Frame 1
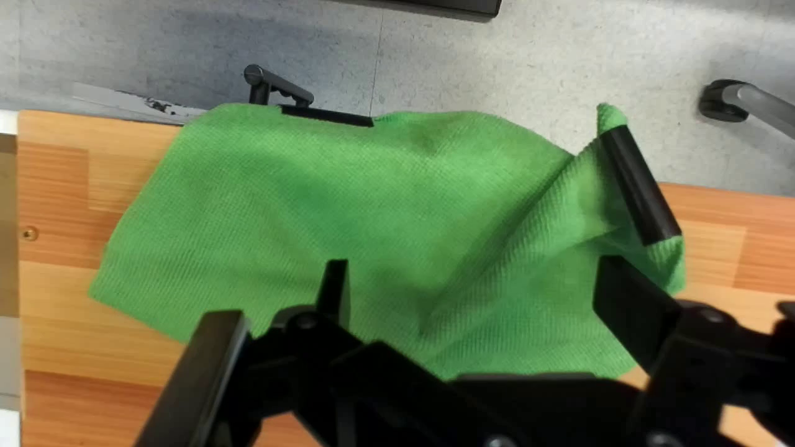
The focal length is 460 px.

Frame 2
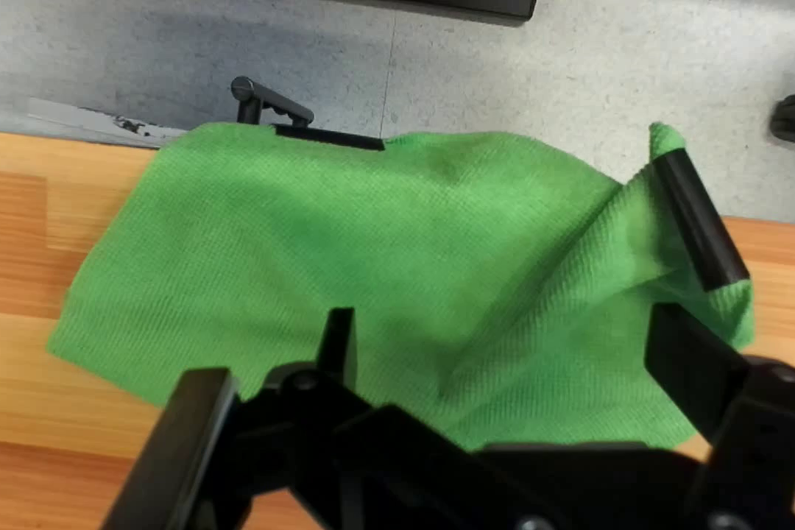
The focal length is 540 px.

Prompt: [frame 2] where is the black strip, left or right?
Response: right

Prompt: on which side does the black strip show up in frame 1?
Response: right

